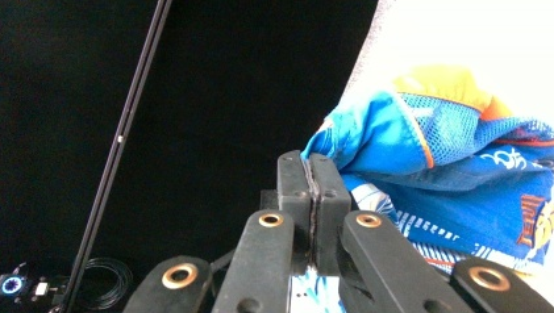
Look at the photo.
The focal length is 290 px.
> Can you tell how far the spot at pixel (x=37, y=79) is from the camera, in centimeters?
Depth: 89.3 cm.
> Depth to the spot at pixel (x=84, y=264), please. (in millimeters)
Around 1095 mm.
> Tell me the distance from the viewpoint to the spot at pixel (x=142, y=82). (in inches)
That's 38.3 in.
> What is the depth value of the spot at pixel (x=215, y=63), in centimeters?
Its depth is about 104.9 cm.
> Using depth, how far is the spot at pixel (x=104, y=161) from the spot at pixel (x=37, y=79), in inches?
The distance is about 12.6 in.
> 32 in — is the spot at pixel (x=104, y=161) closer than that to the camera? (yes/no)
No
